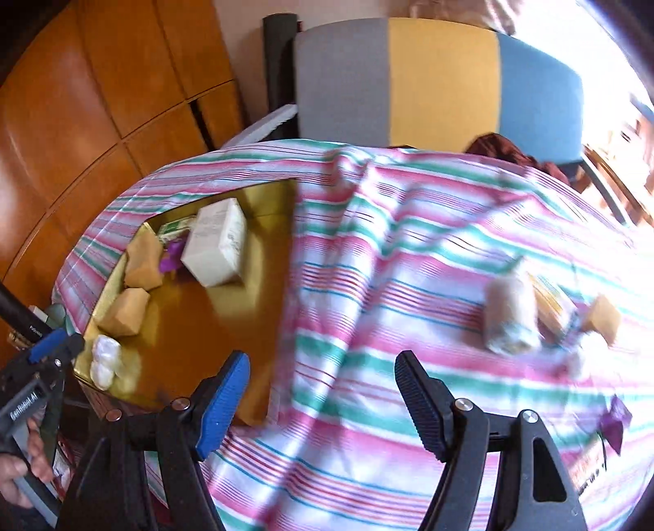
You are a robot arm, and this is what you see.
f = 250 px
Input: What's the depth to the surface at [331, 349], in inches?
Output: The camera is 8.1 inches from the surface at [331, 349].
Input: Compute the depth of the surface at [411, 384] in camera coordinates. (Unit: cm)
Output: The surface at [411, 384] sits about 9.0 centimetres away.
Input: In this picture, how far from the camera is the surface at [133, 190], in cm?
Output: The surface at [133, 190] sits about 59.5 centimetres away.
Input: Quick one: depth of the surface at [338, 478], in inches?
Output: 5.7 inches from the camera.
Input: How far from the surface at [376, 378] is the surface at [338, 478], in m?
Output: Close to 0.086 metres.
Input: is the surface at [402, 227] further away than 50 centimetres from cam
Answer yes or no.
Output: No
